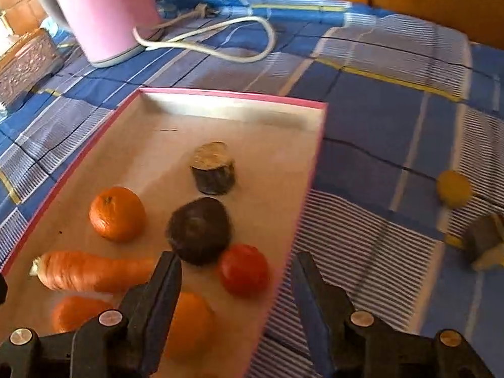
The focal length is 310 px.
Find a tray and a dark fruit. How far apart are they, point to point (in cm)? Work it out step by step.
Tray: at (142, 148), depth ≈ 27.8 cm
Dark fruit: at (198, 228), depth ≈ 18.5 cm
Difference in the image plane ≈ 8.5 cm
Depth difference = 27.8 − 18.5 = 9.3 cm
Total distance = √(difference in the image plane² + depth difference²) = √(8.5² + 9.3²) = 12.6 cm
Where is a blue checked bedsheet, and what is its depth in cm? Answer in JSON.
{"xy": [420, 100], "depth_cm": 25.3}
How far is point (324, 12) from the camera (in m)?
0.397
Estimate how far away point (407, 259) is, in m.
0.169
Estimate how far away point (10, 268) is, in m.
0.184
